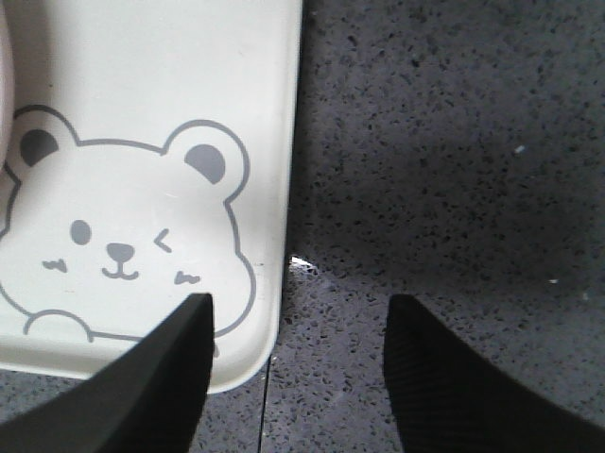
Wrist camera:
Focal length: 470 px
How far must you still advance to be level with the tray at (x=146, y=178)? Reply in plain English. -> Roughly 79 mm.
Lateral offset direction of the tray at (x=146, y=178) relative to the TCP: left or right? Reply in plain English. -> That's left.
